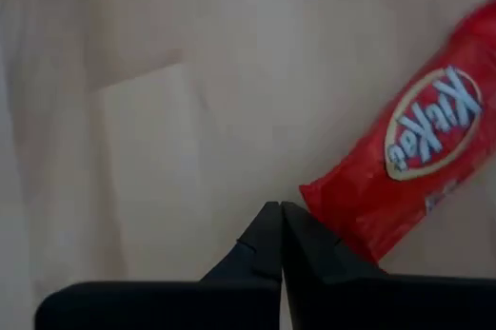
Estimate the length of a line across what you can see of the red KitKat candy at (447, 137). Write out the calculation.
Physical span ≈ 3.1 cm
Opposite edges: (400, 91), (478, 168)
Apparent span = sqrt((478 - 400)^2 + (168 - 91)^2) = 110 px
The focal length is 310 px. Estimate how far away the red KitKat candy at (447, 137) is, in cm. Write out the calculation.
Depth = focal length * physical span / apparent span = 310 * 3.1 / 110 = 8.7 cm
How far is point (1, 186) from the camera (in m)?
0.14
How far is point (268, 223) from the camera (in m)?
0.09
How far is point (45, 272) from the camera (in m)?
0.13
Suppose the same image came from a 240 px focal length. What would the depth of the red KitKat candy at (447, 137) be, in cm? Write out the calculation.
Depth = focal length * physical span / apparent span = 240 * 3.1 / 110 = 6.8 cm
